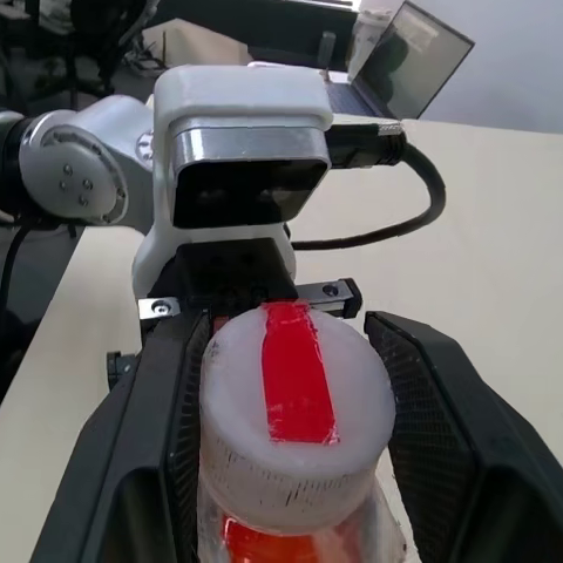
- the red label strip at pixel (296, 387) - width: 1cm
